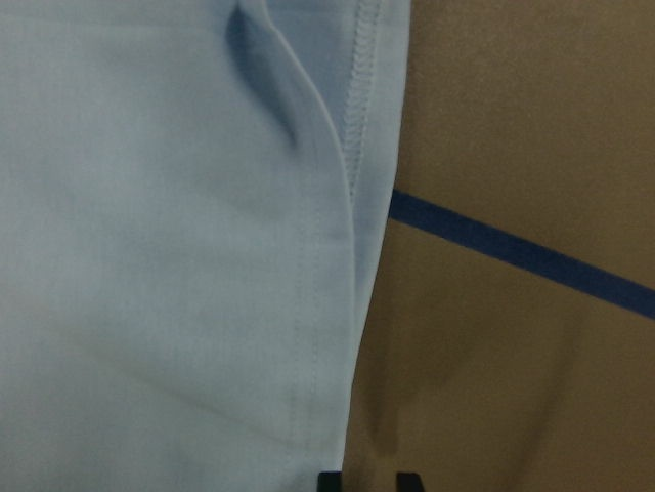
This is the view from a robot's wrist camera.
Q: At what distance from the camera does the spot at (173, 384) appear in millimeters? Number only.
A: 162
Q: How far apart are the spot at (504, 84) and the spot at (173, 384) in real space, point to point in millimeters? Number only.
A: 153
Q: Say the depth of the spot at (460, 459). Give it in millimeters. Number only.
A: 174
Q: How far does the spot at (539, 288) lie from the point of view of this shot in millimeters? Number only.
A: 170
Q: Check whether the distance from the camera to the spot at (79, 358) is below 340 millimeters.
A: Yes
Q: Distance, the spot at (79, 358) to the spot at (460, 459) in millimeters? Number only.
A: 140
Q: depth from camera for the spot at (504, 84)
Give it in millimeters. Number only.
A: 162
